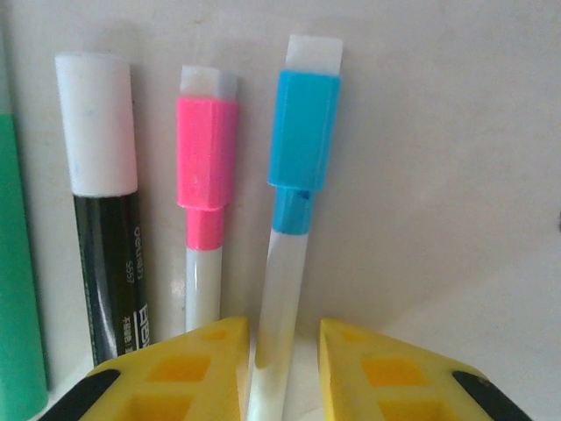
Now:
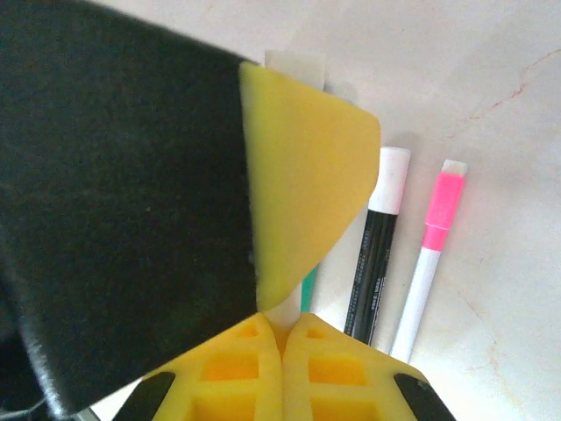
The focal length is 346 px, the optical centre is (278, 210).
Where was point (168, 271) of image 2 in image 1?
out of view
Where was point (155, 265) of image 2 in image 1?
out of view
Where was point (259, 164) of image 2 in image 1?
out of view
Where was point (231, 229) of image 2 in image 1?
out of view
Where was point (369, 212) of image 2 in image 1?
[75, 199]
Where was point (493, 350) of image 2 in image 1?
hidden
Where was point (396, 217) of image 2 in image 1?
[134, 196]
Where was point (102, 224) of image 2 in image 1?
out of view
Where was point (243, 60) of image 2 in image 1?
moved
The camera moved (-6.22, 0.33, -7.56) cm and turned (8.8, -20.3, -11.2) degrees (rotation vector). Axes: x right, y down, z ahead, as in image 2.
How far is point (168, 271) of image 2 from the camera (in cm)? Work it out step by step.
Same point in image 1: out of view, so can't triangulate
Depth by eye ≈ 4.6 cm
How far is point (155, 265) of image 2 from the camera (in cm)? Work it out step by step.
Same point in image 1: out of view, so can't triangulate
Depth by eye ≈ 4.5 cm
